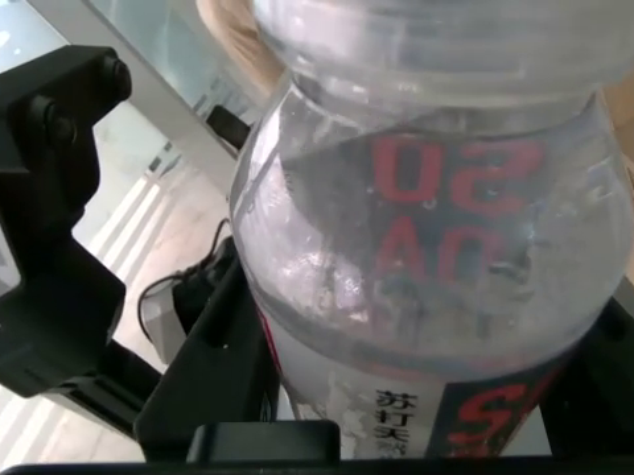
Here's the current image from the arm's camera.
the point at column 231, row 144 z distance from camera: 182.2 cm
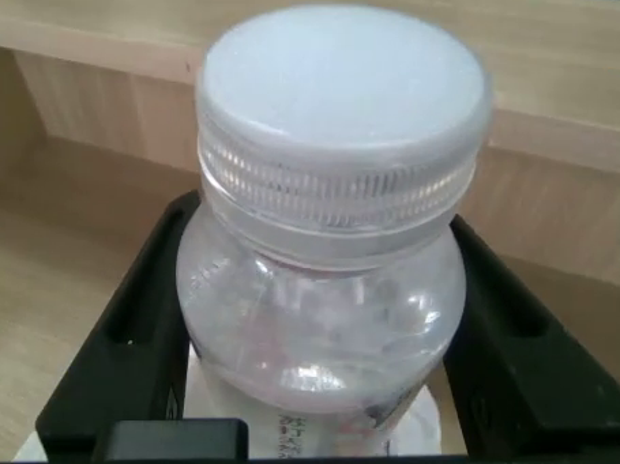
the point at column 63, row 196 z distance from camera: 52.5 cm
